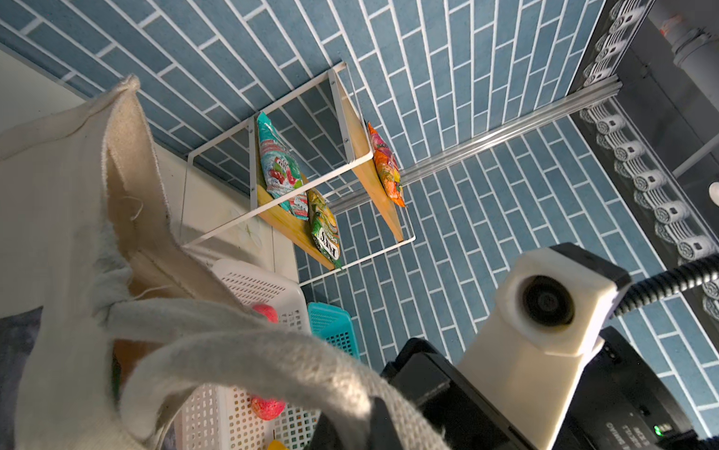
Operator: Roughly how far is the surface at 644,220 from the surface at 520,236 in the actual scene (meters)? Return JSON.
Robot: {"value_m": 0.258}
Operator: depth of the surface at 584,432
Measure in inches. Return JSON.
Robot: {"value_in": 6.3}
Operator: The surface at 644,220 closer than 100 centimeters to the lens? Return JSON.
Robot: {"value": true}
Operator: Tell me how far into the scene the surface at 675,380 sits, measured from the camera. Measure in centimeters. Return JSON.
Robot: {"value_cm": 64.4}
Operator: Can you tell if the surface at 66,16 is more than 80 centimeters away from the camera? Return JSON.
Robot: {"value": false}
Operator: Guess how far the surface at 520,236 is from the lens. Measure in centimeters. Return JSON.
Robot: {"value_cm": 82.7}
